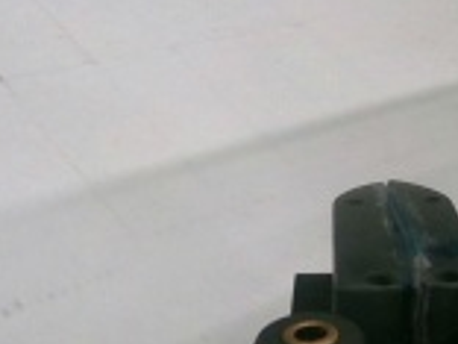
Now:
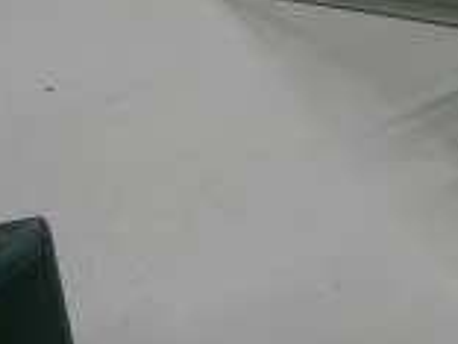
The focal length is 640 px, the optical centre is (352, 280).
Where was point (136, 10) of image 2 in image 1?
[66, 153]
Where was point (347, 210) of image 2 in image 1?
out of view
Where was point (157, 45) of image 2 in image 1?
[84, 215]
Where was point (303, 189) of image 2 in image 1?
out of view
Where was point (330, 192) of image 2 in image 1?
out of view
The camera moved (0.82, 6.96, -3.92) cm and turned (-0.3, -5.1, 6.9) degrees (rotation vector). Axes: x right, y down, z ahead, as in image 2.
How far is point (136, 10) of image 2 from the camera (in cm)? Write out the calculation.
In image 1: (66, 153)
Lens distortion: small
Without the rotation = (66, 153) rotated by (0.3, 5.1, -6.9) degrees = (119, 185)
Disparity in y = 185 - 10 = 175 px
Pixels from centre = 185 - 280 = -95 px
Depth = (focal length × move down - pixels from centre × move ahead) / disparity = (640 × 6.96 - (-95) × (-3.92)) / 175 = (4454.4 - 372.4) / 175 = 4082 / 175 = 23.3 cm
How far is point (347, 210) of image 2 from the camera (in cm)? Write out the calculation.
In image 1: out of view, so can't triangulate
Estimated depth ≈ 17.6 cm
